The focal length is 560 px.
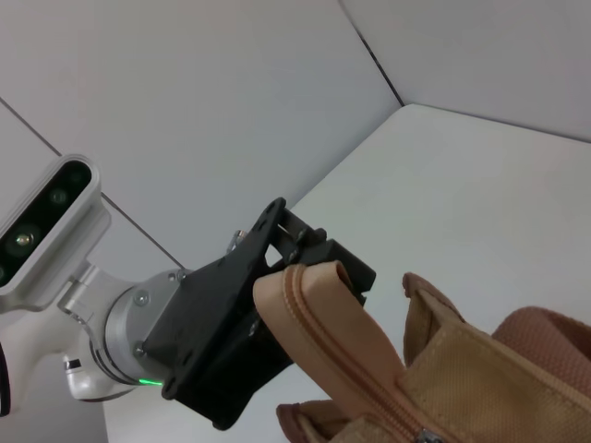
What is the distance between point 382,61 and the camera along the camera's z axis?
782 millimetres

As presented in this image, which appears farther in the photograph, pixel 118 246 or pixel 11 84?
pixel 118 246

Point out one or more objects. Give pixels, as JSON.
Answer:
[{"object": "zipper", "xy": [342, 365]}]

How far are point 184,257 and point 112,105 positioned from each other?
226 millimetres

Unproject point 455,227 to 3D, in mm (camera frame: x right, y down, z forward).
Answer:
(156, 4, 568)

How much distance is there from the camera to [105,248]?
0.742 m

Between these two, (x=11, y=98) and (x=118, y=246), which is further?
(x=118, y=246)

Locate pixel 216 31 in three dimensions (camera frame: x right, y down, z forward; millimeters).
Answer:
(-108, -242, 712)

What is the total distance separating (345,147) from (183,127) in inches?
9.50

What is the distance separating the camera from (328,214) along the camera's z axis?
28.84 inches

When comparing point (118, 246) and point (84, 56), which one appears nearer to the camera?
point (84, 56)

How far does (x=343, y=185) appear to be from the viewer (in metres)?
0.759

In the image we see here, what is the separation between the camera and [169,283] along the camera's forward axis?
0.890 ft

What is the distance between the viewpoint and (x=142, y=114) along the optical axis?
27.79 inches

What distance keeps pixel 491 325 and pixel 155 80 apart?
48.9cm

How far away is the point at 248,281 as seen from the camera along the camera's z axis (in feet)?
0.598

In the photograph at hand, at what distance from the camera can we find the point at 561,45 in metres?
0.481

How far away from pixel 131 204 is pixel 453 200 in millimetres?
409
